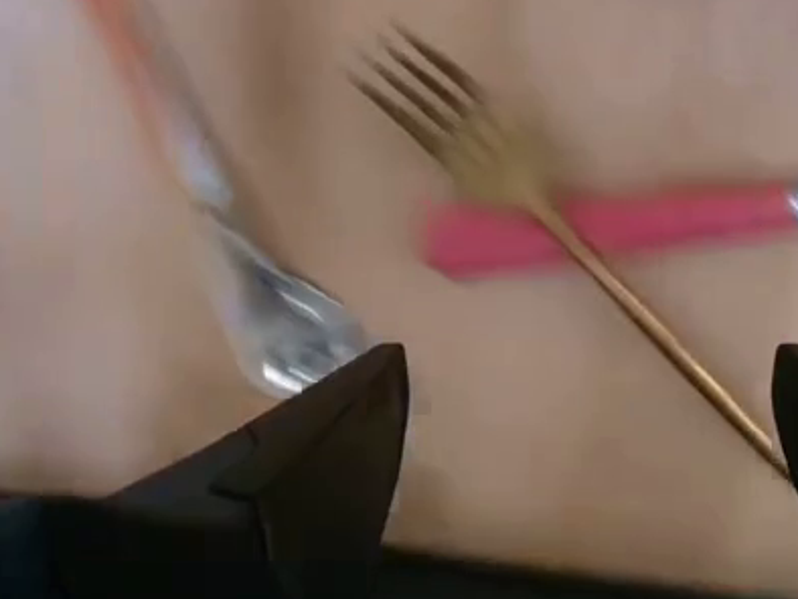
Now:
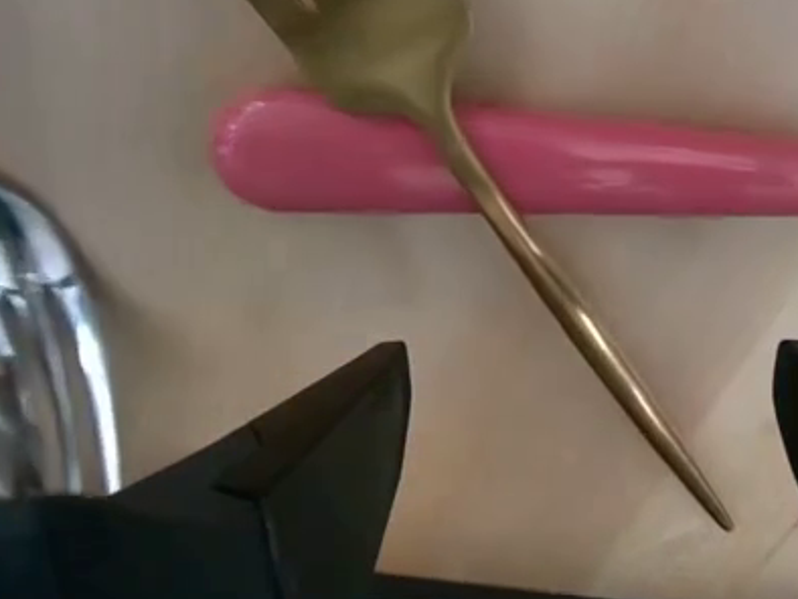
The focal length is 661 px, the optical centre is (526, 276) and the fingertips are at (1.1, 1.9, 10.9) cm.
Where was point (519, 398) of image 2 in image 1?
[625, 396]
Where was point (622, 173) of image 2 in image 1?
[661, 222]
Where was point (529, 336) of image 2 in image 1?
[627, 347]
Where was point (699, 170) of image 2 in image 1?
[710, 214]
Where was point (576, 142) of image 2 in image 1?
[628, 208]
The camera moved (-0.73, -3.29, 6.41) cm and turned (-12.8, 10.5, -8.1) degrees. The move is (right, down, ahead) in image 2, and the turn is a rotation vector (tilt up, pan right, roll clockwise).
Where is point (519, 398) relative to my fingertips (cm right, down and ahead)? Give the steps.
Match in image 1: (625, 396)
Lens distortion: small
Corrected for the turn = (625, 396) rotated by (12.8, -10.5, 8.1) degrees = (495, 251)
Parallax in y = 251 − 398 = -147 px
Pixels from centre = 251 − 276 = -25 px
Depth = (focal length × move down − pixels from centre × move ahead) ÷ parallax = (661 × (-3.29) − (-25) × 6.41) ÷ (-147) = (-2174.69 − (-160.25)) ÷ (-147) = -2014.44 ÷ (-147) = 13.7 cm
Right of the camera = (x − centre x) × depth ÷ focal length = (519 − 526) × 13.7 ÷ 661 = -0.1 cm
Down from the camera = (y − centre y) × depth ÷ focal length = (398 − 276) × 13.7 ÷ 661 = 2.5 cm
From the fingertips = (right, down, depth) − fingertips = (-0.1, 2.5, 13.7) − (1.1, 1.9, 10.9) = (-1.2, 0.6, 2.8) cm
Would the fingertips close on that exact spot? no
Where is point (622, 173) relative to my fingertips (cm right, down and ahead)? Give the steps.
Match in image 1: (661, 222)
Lens distortion: small
Corrected for the turn = (661, 222) rotated by (12.8, -10.5, 8.1) degrees = (558, 83)
Parallax in y = 83 − 173 = -90 px
Pixels from centre = 83 − 276 = -193 px
Depth = (focal length × move down − pixels from centre × move ahead) ÷ parallax = (661 × (-3.29) − (-193) × 6.41) ÷ (-90) = (-2174.69 − (-1237.13)) ÷ (-90) = -937.56 ÷ (-90) = 10.4 cm
Right of the camera = (x − centre x) × depth ÷ focal length = (622 − 526) × 10.4 ÷ 661 = 1.5 cm
Down from the camera = (y − centre y) × depth ÷ focal length = (173 − 276) × 10.4 ÷ 661 = -1.6 cm
From the fingertips = (right, down, depth) − fingertips = (1.5, -1.6, 10.4) − (1.1, 1.9, 10.9) = (0.4, -3.5, -0.5) cm
Would the fingertips close on that exact spot? no
